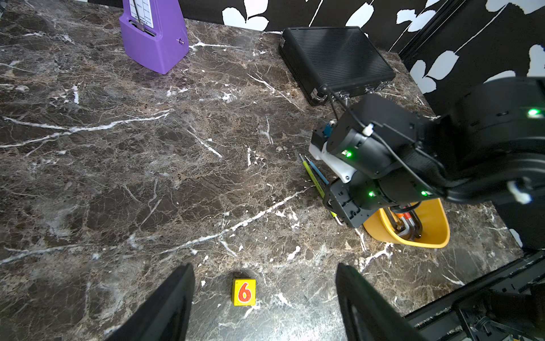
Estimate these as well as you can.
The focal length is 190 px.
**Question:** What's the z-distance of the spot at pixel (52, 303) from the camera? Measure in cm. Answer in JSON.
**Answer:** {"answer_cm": 22.8}

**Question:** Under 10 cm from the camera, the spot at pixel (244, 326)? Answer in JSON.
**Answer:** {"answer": false}

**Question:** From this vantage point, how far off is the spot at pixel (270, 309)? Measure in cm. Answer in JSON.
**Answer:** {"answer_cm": 28.6}

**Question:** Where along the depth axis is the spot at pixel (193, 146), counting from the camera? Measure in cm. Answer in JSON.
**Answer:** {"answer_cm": 35.7}

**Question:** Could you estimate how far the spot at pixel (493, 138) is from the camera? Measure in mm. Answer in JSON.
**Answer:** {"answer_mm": 130}

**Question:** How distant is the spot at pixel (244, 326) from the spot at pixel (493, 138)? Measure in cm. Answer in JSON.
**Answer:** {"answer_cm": 32.8}

